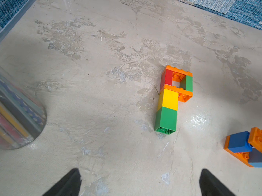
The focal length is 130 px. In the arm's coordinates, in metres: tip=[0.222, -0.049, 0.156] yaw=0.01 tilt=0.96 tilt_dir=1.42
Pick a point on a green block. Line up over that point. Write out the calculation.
Green block: at (167, 118)
Going straight down, the gripper lands at: (122, 174)
Offset right in the image ~ 0.075 m
Offset up in the image ~ 0.085 m
Image right, in the arm's axes = (cos(yaw), sin(yaw)) = (cos(0.01), sin(0.01)) = (1.000, 0.010)
Image up, in the arm's axes = (-sin(yaw), cos(yaw)) = (-0.010, 1.000)
Move = offset right * image right + offset up * image up = 0.075 * (1.000, 0.010) + 0.085 * (-0.010, 1.000) = (0.074, 0.086) m
Goal = tip + move = (0.222, -0.049) + (0.074, 0.086) = (0.296, 0.037) m
Distance to move = sqrt(0.074**2 + 0.086**2) = 0.113 m
Already lined up (within 0.02 m)? 0.113 >= 0.02, so no
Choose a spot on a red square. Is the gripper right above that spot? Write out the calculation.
Red square: at (166, 78)
Going straight down, the gripper lands at: (122, 174)
Offset right in the image ~ 0.082 m
Offset up in the image ~ 0.171 m
Image right, in the arm's axes = (cos(yaw), sin(yaw)) = (cos(0.01), sin(0.01)) = (1.000, 0.010)
Image up, in the arm's axes = (-sin(yaw), cos(yaw)) = (-0.010, 1.000)
Move = offset right * image right + offset up * image up = 0.082 * (1.000, 0.010) + 0.171 * (-0.010, 1.000) = (0.080, 0.172) m
Goal = tip + move = (0.222, -0.049) + (0.080, 0.172) = (0.302, 0.123) m
Distance to move = sqrt(0.080**2 + 0.172**2) = 0.190 m
Lined up (within 0.02 m)? 0.190 >= 0.02, so no
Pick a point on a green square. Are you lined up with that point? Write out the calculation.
Green square: at (188, 82)
Going straight down, the gripper lands at: (122, 174)
Offset right in the image ~ 0.133 m
Offset up in the image ~ 0.169 m
Image right, in the arm's axes = (cos(yaw), sin(yaw)) = (cos(0.01), sin(0.01)) = (1.000, 0.010)
Image up, in the arm's axes = (-sin(yaw), cos(yaw)) = (-0.010, 1.000)
Move = offset right * image right + offset up * image up = 0.133 * (1.000, 0.010) + 0.169 * (-0.010, 1.000) = (0.131, 0.170) m
Goal = tip + move = (0.222, -0.049) + (0.131, 0.170) = (0.353, 0.121) m
Distance to move = sqrt(0.131**2 + 0.170**2) = 0.215 m
Lined up (within 0.02 m)? 0.215 >= 0.02, so no
